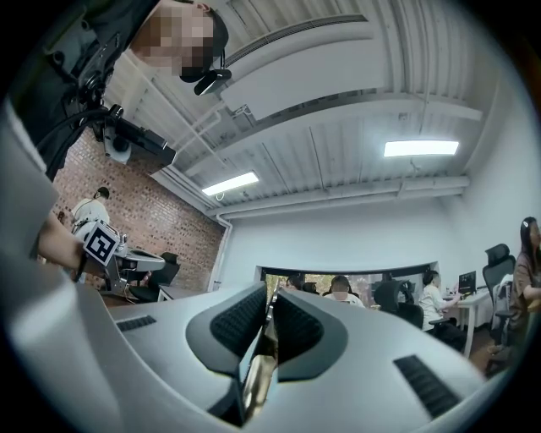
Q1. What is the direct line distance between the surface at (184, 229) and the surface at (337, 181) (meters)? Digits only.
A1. 3.237

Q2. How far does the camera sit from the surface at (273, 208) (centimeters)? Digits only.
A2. 243.8

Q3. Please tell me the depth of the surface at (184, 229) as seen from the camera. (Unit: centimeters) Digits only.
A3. 240.2

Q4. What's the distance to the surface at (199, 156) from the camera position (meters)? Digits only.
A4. 1.962

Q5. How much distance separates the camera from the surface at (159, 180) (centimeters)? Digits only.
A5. 191.5

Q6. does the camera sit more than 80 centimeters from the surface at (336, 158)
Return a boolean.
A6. True

